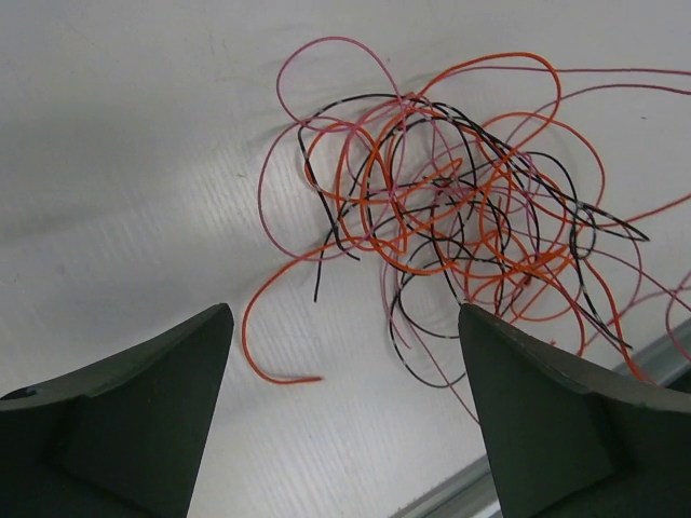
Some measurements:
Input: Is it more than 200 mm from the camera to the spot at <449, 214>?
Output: Yes
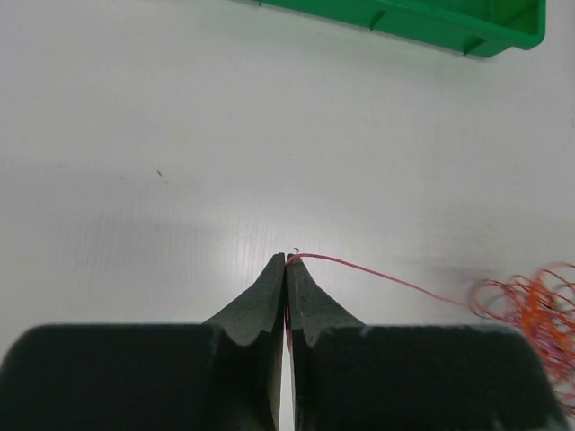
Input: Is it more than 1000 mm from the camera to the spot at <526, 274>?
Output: No
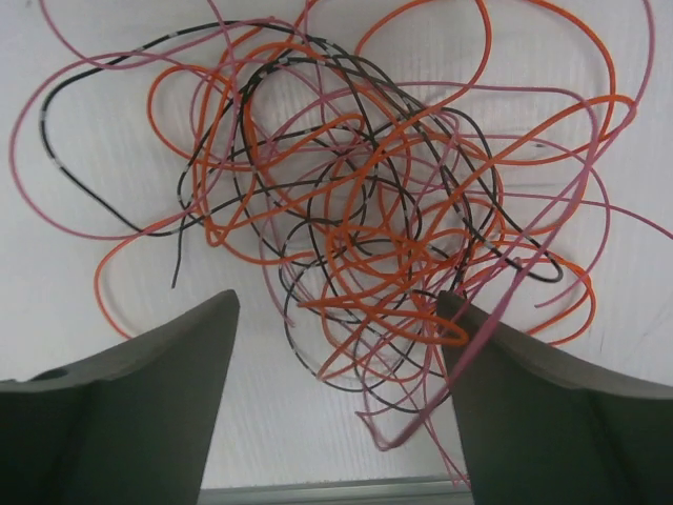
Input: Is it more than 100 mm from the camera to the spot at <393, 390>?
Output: Yes
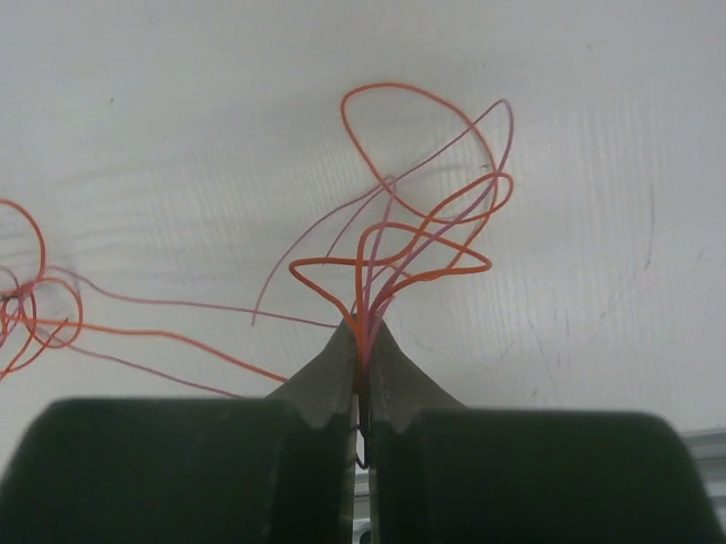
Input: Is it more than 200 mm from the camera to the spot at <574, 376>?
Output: Yes
